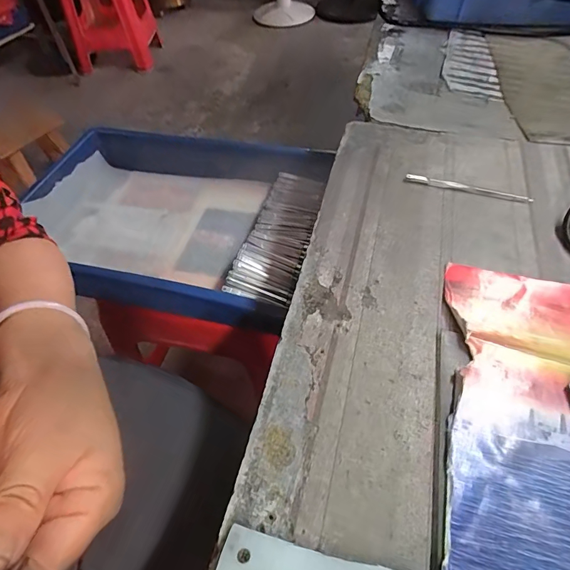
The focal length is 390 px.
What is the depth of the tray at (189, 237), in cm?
54.5
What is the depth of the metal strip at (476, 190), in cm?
35.0
